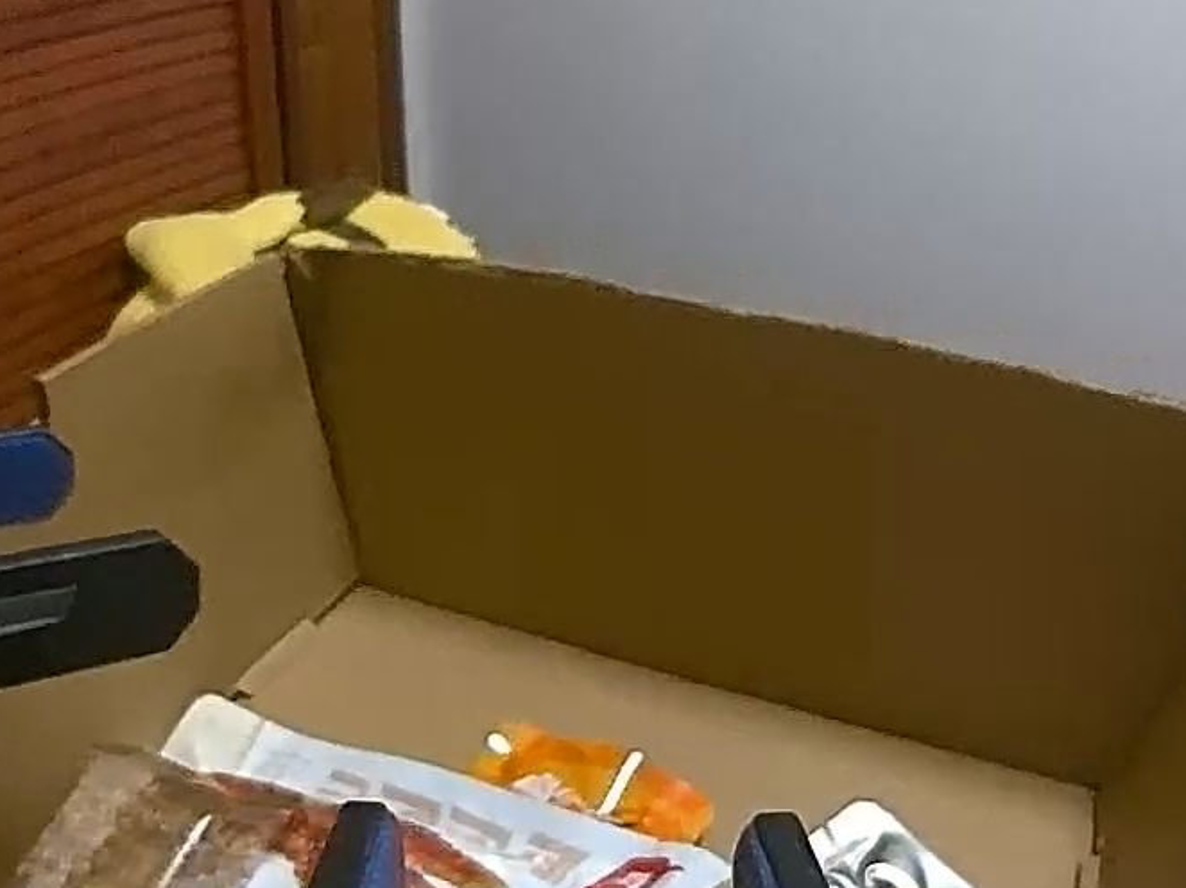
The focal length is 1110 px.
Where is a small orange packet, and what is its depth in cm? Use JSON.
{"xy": [579, 772], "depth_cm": 29.4}
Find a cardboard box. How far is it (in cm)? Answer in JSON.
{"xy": [808, 563], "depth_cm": 30.6}
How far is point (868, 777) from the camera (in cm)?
30.9
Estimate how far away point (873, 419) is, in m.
0.28
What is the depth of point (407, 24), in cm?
202.4
